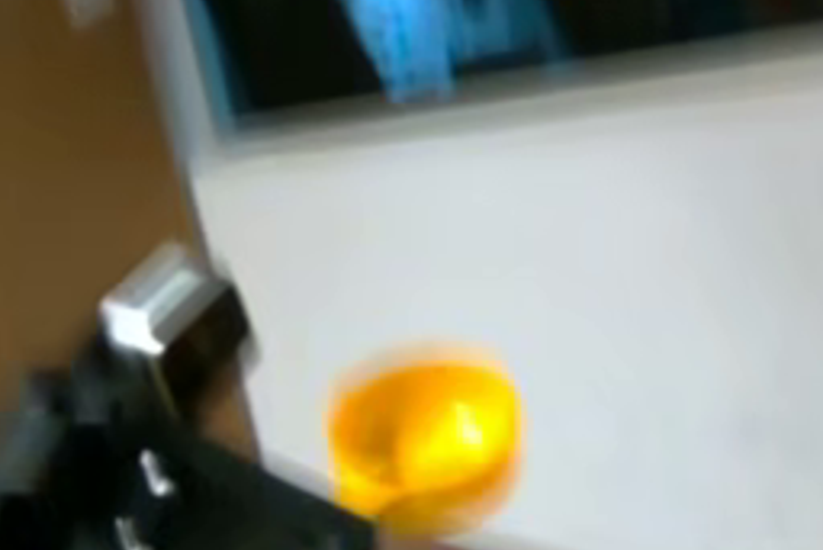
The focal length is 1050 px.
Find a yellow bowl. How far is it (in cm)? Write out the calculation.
Pixel: (422, 426)
Edges: (329, 442), (515, 442)
Size in pixels = 515 − 329 = 186 px
True size ≈ 6.1 cm
Distance from the camera = focal length × true size / size in pixels = 1050 × 6.1 / 186 = 34.4 cm
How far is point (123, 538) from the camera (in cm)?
28.6
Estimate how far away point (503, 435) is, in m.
0.333
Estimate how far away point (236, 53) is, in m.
1.082
